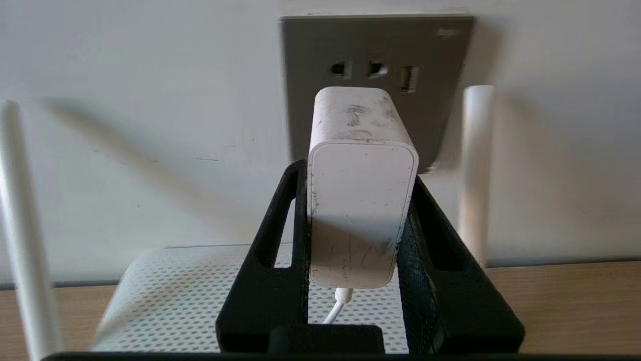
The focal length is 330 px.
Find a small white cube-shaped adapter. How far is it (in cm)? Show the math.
Position in the image: (361, 200)
Opposite edges: (308, 185), (411, 190)
Apparent size = √((411 − 308)² + (190 − 185)²) = 103 px
Actual size ≈ 3.0 cm
Distance = focal length × actual size / apparent size = 330 × 3.0 / 103 = 9.6 cm
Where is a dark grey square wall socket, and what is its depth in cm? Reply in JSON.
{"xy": [376, 47], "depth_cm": 15.4}
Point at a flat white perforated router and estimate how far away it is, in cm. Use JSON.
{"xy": [165, 296], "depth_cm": 22.7}
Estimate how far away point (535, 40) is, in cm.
16.6
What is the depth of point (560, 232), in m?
0.267
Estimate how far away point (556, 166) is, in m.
0.223
